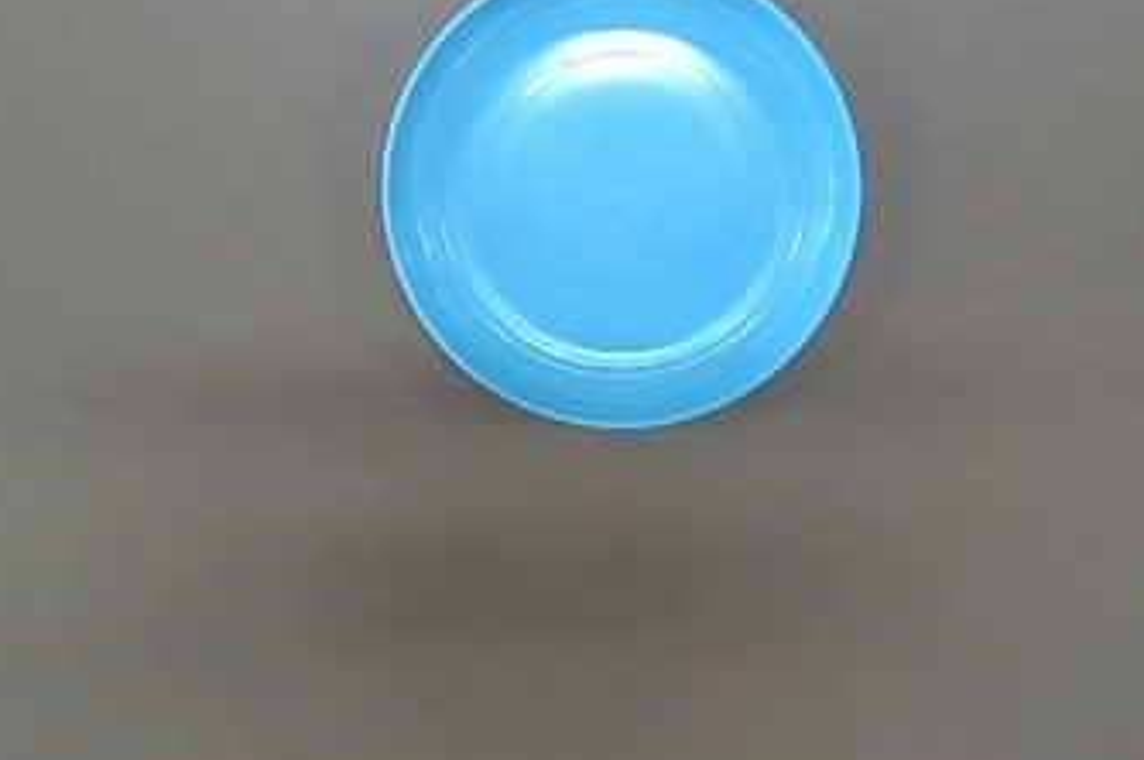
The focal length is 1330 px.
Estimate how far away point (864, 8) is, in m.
0.560
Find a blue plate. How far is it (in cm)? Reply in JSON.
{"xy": [625, 179], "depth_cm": 56.6}
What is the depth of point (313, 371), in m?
0.586
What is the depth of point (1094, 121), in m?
0.569
